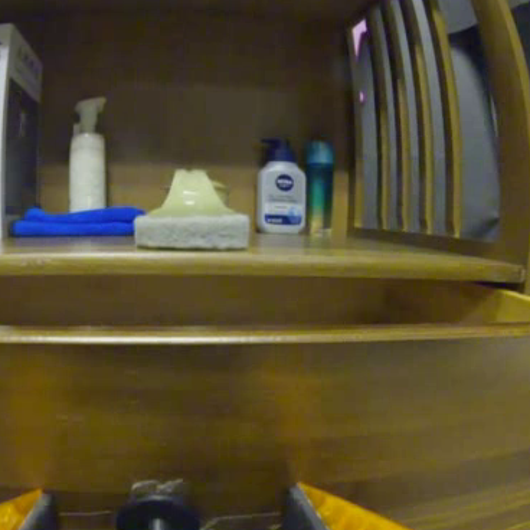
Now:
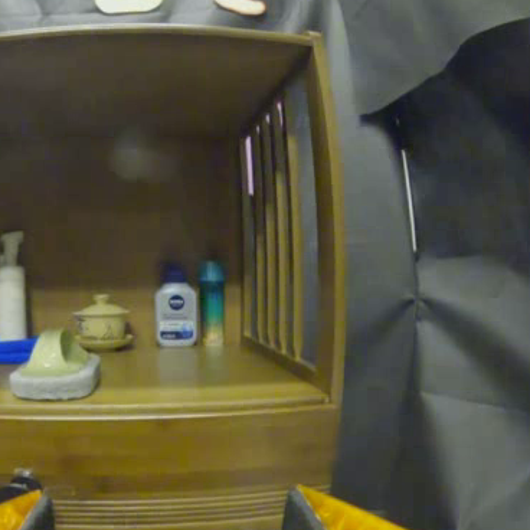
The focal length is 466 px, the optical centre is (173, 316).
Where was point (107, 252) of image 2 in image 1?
[197, 118]
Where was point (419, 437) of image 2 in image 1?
hidden
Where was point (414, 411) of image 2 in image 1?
hidden
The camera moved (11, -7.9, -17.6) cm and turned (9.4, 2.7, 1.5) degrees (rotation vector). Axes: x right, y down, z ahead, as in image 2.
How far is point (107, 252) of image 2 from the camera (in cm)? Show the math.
Same point in image 1: (197, 118)
Lens distortion: too large to triangulate
Depth ~ 77.5 cm
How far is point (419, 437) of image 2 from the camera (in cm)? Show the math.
Same point in image 1: hidden, so can't triangulate
Depth ~ 92.5 cm
